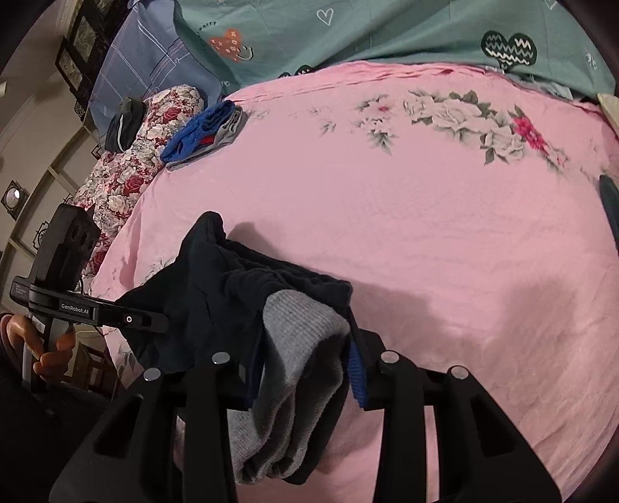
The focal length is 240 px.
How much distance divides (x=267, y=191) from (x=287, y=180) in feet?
0.105

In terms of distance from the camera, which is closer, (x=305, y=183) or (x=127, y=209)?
(x=305, y=183)

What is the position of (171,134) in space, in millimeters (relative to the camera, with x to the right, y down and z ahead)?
(-443, -394, 620)

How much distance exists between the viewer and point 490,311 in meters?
0.147

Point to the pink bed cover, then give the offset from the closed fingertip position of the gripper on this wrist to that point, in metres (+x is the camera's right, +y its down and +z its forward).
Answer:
[426,217], offset (0.118, -0.073, 0.084)

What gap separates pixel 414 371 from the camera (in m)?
0.067

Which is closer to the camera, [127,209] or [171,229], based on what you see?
[171,229]

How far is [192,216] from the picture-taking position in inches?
15.15

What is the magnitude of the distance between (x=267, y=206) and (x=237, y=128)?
32.0cm

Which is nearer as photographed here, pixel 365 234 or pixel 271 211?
pixel 365 234

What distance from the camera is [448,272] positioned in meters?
0.180

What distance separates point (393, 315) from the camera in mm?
180

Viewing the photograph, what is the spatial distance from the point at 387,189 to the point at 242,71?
2.342 feet

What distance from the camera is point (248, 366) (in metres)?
0.074

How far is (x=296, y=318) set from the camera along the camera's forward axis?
3.86 inches

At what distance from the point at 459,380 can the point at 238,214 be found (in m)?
0.325

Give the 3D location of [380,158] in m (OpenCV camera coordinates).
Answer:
(0.095, -0.123, 0.278)

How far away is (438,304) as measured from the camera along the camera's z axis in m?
0.170
